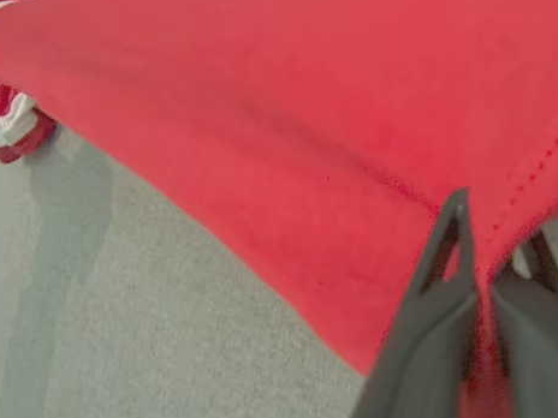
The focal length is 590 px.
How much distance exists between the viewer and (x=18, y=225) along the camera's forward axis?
54.8cm

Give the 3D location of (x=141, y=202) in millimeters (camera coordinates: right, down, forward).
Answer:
(-78, -5, 394)

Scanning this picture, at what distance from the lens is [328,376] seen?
10.09 inches

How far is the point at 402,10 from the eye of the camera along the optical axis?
0.181m

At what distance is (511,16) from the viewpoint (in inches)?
6.13

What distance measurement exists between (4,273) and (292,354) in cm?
35.7

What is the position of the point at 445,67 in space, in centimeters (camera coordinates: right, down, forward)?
(4.5, -4.0, 16.0)

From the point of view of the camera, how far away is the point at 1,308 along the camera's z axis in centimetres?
55.1

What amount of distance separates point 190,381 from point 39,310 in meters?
0.202

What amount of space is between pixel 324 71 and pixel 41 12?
0.531ft

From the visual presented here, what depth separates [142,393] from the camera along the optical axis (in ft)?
1.197

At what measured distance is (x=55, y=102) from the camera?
0.764 ft

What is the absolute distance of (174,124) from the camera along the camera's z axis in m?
0.192

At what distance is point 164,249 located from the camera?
1.201ft

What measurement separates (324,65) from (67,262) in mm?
322

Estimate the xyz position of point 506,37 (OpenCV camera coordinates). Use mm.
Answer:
(61, -48, 153)
